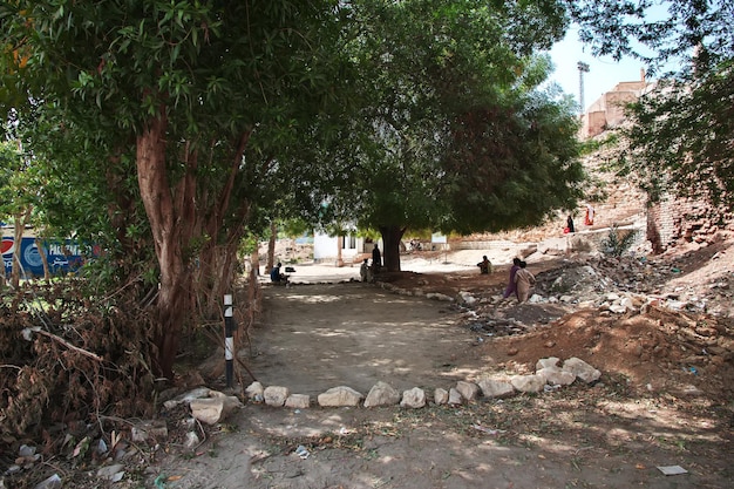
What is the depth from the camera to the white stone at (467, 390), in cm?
486.3
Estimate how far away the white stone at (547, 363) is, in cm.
560.9
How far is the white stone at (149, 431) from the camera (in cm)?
391.0
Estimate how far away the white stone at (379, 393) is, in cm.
469.5
